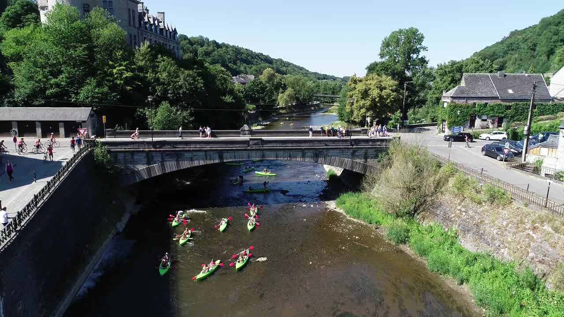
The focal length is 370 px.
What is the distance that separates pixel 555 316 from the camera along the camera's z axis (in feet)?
50.7

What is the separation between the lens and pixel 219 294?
1983 cm

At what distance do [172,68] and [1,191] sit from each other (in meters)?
31.9

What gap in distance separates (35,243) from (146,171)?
13.5 metres

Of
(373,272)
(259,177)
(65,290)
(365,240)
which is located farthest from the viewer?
(259,177)

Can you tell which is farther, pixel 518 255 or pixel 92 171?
pixel 92 171

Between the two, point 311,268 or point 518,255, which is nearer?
point 518,255

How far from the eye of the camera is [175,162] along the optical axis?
29672mm

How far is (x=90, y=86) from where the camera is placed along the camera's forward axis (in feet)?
132

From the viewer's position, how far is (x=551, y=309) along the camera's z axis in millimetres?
15914

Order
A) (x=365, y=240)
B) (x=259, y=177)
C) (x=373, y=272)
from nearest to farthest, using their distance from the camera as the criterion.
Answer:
1. (x=373, y=272)
2. (x=365, y=240)
3. (x=259, y=177)

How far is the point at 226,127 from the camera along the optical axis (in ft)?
196

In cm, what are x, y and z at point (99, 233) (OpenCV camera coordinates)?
(-1177, 484, 2380)

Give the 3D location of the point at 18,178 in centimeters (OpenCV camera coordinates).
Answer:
(-1625, 121, 2280)

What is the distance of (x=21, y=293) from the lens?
47.6 ft

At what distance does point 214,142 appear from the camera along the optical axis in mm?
29922

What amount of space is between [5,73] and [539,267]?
61010mm

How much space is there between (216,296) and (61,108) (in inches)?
990

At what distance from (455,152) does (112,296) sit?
31.9 metres

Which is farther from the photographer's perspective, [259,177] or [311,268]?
[259,177]

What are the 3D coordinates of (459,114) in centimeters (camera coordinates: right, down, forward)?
(2433, -606, 5053)

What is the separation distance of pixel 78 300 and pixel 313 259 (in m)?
13.3

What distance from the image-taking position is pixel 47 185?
753 inches
